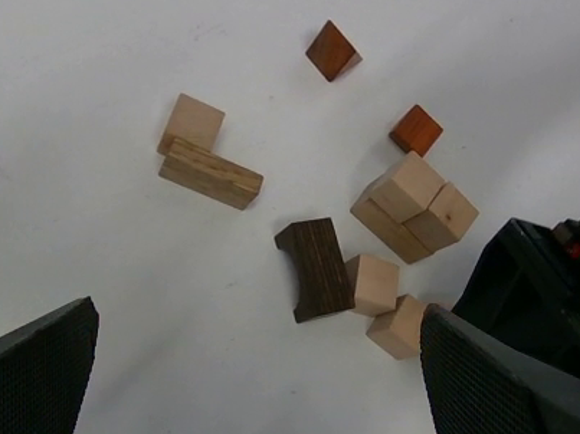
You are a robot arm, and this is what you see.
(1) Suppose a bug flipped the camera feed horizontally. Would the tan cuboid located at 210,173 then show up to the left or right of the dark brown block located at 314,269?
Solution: right
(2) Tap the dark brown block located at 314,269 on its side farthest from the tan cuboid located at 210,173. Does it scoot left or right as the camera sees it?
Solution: left
